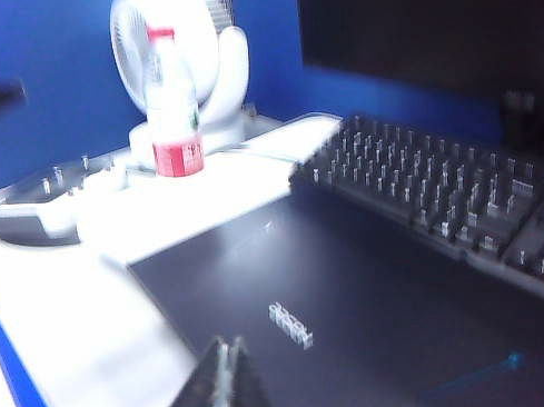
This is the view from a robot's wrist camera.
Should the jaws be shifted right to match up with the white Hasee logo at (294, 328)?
yes
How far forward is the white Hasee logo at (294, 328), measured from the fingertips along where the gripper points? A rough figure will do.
Roughly 0.20 meters.
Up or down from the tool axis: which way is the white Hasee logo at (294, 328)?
Down.
